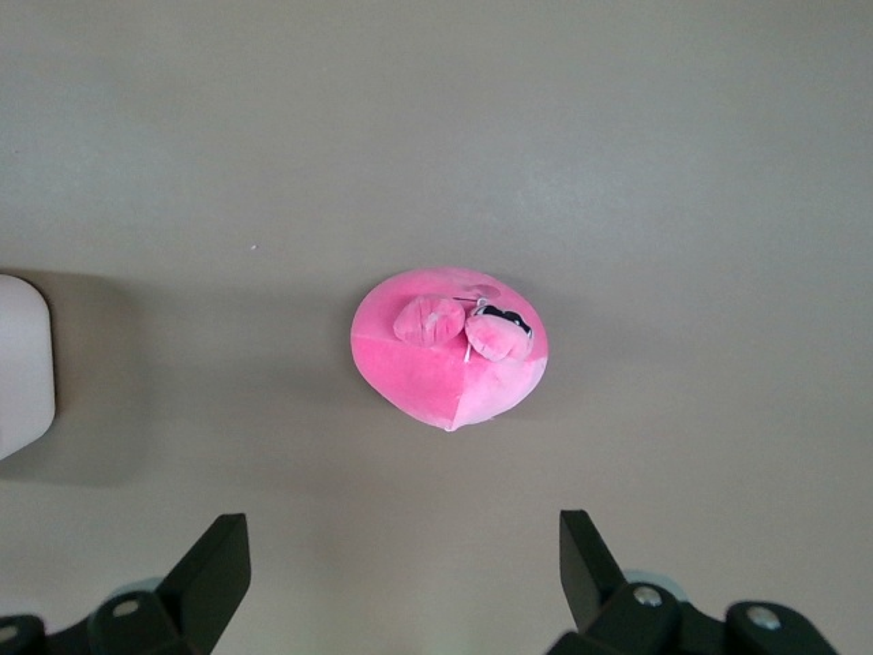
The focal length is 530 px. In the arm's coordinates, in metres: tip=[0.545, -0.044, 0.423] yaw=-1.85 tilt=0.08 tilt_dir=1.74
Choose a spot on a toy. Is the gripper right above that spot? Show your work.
Toy: at (450, 355)
Going straight down, the gripper lands at: (446, 355)
Gap right in the image ≈ 0.004 m
Gap up in the image ≈ -0.001 m
Image right, in the arm's axes = (cos(yaw), sin(yaw)) = (cos(-1.85), sin(-1.85)) = (-0.276, -0.961)
Image up, in the arm's axes = (-sin(yaw), cos(yaw)) = (0.961, -0.276)
Move = gap right × image right + gap up × image up = 0.004 × (-0.276, -0.961) + (-0.001) × (0.961, -0.276) = (-0.002, -0.004) m
New position = tip + move = (0.545, -0.044) + (-0.002, -0.004) = (0.543, -0.048) m
Length of the move = √((-0.002)² + (-0.004)²) = 0.004 m
Lined up (within 0.02 m)? 0.004 < 0.02, so yes
